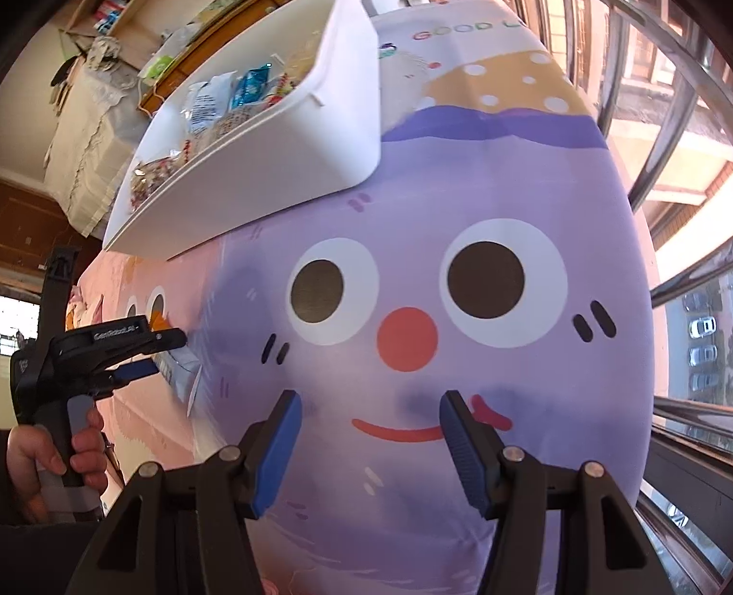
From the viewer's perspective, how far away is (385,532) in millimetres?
128

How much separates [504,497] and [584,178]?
0.534 ft

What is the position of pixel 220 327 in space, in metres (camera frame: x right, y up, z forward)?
(-0.120, -0.023, 0.220)

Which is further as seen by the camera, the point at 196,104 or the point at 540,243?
the point at 196,104

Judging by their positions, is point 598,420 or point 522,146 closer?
point 598,420

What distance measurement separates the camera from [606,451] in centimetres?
9.1

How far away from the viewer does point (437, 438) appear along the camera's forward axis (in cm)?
13.1

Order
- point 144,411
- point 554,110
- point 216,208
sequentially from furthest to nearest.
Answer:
point 144,411
point 216,208
point 554,110

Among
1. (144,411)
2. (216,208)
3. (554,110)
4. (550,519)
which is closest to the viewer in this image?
(550,519)

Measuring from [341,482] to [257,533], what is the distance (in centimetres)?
10.9

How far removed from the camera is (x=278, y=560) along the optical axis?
15.3 centimetres

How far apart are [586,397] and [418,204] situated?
138mm

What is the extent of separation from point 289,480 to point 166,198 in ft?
0.694

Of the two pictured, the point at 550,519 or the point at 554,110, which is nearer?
the point at 550,519

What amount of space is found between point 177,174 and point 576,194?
0.231 m

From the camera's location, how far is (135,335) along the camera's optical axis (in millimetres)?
164

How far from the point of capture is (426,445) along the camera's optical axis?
0.133 m

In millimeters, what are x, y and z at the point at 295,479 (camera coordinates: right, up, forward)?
(-47, -118, 161)

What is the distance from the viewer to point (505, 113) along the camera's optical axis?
15.1cm

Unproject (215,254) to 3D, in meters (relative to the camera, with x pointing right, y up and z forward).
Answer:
(-0.140, 0.042, 0.246)

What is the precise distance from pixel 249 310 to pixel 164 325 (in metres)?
0.148

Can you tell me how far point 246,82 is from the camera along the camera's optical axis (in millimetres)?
242

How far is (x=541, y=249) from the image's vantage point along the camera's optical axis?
128mm
